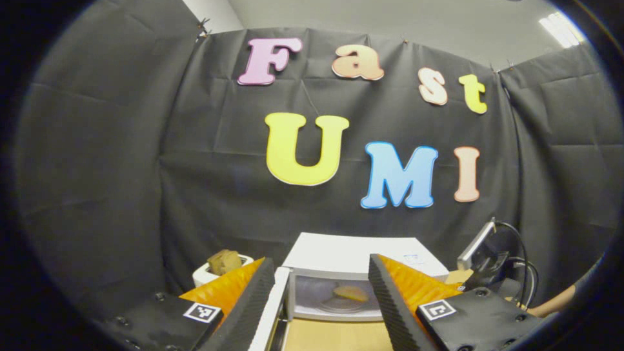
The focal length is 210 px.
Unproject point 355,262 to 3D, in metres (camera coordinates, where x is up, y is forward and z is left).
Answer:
(-0.260, 0.489, -0.113)

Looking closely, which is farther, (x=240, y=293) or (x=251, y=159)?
(x=251, y=159)

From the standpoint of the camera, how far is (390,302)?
0.272ft

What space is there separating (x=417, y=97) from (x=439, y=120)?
16.9cm

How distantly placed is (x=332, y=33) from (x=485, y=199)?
1.34 metres

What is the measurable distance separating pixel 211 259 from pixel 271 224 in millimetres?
339

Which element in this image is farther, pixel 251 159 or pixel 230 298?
pixel 251 159

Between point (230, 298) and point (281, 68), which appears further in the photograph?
point (281, 68)

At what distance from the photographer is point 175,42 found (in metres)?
0.68

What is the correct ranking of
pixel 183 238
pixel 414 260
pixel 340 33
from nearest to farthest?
pixel 414 260
pixel 183 238
pixel 340 33

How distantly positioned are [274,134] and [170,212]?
2.160ft

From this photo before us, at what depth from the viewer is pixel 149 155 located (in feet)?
2.31

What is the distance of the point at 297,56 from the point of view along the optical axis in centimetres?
90.1

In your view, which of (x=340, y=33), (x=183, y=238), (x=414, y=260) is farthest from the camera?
(x=340, y=33)

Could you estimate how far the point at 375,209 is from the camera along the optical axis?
83.8 centimetres

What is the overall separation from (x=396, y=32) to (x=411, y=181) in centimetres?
211.0

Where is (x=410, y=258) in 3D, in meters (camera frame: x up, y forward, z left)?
(-0.264, 0.482, -0.268)

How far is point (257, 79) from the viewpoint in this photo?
0.89m

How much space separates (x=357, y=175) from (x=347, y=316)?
0.62m

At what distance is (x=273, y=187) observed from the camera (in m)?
0.84

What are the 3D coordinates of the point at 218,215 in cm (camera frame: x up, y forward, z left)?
(-20.1, 82.8, 41.2)

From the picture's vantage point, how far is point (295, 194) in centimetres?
84.3

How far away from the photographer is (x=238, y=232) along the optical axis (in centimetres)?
83.3
